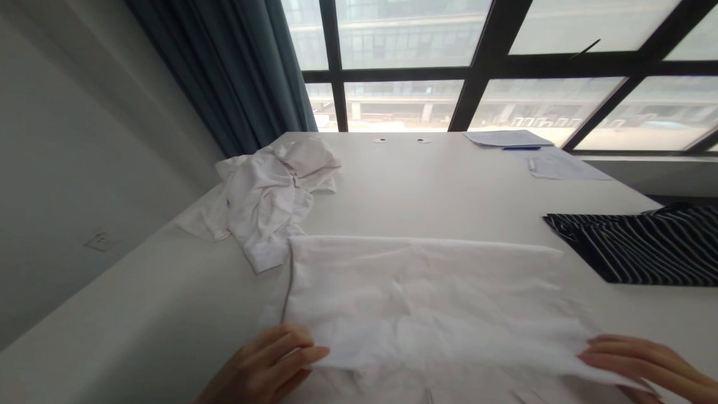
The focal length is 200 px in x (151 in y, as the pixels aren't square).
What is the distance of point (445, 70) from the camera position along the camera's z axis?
3.665 ft

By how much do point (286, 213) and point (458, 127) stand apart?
1.36m

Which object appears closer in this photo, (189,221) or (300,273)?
(300,273)

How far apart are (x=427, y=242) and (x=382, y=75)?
135.0cm

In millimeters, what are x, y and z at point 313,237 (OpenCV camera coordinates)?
(-95, 100, 408)

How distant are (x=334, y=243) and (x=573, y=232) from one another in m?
0.49

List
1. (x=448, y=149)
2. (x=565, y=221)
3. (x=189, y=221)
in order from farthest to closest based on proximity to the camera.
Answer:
(x=448, y=149), (x=189, y=221), (x=565, y=221)

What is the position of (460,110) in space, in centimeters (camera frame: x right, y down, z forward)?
(62.6, -75.1, 122.7)

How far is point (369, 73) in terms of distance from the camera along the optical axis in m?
1.18

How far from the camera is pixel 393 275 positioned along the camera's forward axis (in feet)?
1.08

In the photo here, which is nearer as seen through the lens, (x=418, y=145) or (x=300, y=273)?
(x=300, y=273)

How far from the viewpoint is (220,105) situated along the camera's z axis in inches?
45.13

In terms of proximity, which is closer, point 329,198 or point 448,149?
point 329,198

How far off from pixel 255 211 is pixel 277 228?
7.9 cm

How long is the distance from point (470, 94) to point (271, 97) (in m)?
1.13

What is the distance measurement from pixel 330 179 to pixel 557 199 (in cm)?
61.5

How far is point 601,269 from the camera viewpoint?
0.33 meters

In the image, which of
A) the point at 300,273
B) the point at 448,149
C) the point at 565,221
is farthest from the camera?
the point at 448,149

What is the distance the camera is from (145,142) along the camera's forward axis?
118.6 cm

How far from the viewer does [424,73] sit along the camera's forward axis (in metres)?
1.15

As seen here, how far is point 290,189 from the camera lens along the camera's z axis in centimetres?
51.8

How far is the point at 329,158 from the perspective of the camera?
0.61m

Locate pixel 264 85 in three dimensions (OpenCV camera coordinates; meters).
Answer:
(-0.509, -0.828, 1.084)
